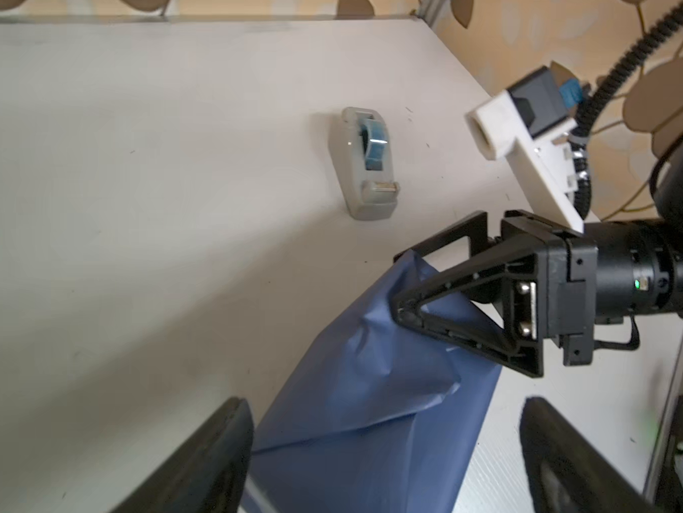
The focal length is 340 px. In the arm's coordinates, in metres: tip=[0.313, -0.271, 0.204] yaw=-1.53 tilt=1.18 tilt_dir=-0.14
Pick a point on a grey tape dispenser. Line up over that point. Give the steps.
Grey tape dispenser: pixel (368, 166)
Spot straight below the gripper: (332, 443)
Gap right in the image ≈ 0.037 m
Gap up in the image ≈ 0.255 m
Image right, in the arm's axes = (cos(yaw), sin(yaw)) = (cos(-1.53), sin(-1.53)) = (0.041, -0.999)
Image up, in the arm's axes = (-sin(yaw), cos(yaw)) = (0.999, 0.041)
Move = gap right × image right + gap up × image up = 0.037 × (0.041, -0.999) + 0.255 × (0.999, 0.041) = (0.256, -0.027) m
Target = tip + move = (0.313, -0.271) + (0.256, -0.027) = (0.569, -0.298) m
Distance to move = √(0.256² + (-0.027)²) = 0.257 m
Lined up before the move (within 0.02 m)? 0.257 ≥ 0.02, so no
